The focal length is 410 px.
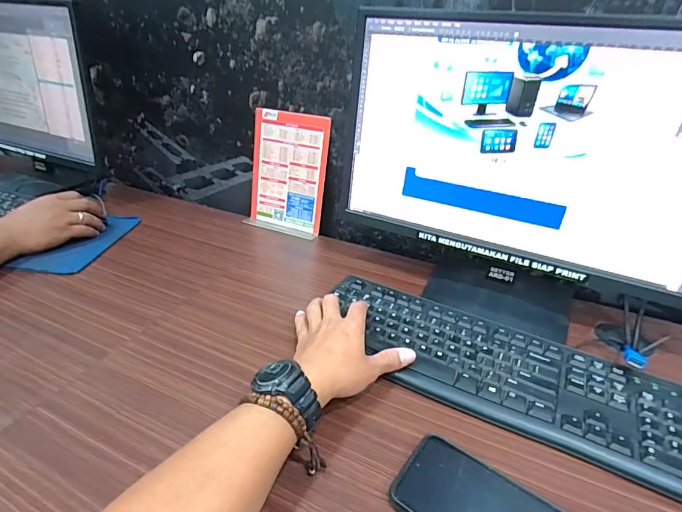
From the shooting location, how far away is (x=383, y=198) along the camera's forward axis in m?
0.617

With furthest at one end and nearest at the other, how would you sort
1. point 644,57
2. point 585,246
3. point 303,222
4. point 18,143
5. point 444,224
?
point 18,143 > point 303,222 > point 444,224 > point 585,246 > point 644,57

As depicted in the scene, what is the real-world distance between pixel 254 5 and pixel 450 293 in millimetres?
569

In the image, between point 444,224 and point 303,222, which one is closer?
point 444,224

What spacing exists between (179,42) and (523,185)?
0.665 meters

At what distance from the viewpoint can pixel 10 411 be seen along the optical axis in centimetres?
37.0

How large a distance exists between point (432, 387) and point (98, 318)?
15.82 inches

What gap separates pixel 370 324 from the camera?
51.4 centimetres

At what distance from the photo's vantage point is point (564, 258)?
0.536m

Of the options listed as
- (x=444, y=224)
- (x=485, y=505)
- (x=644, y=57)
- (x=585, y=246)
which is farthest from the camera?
(x=444, y=224)

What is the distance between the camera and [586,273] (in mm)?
529

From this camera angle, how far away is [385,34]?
0.535m

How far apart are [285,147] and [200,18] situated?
274 mm

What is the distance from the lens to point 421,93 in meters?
0.538

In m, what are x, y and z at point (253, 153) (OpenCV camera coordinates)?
(-0.170, -0.198, 0.786)

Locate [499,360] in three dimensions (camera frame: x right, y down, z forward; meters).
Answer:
(0.178, 0.117, 0.473)

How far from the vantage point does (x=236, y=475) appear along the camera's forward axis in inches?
11.13

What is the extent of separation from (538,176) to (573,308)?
222 millimetres

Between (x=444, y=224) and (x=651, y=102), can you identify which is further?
(x=444, y=224)

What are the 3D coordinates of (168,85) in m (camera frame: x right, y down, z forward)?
(-0.350, -0.343, 0.817)

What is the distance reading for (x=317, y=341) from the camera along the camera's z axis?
0.414 meters

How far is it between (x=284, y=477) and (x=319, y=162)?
1.732ft

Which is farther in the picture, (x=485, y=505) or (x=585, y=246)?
(x=585, y=246)
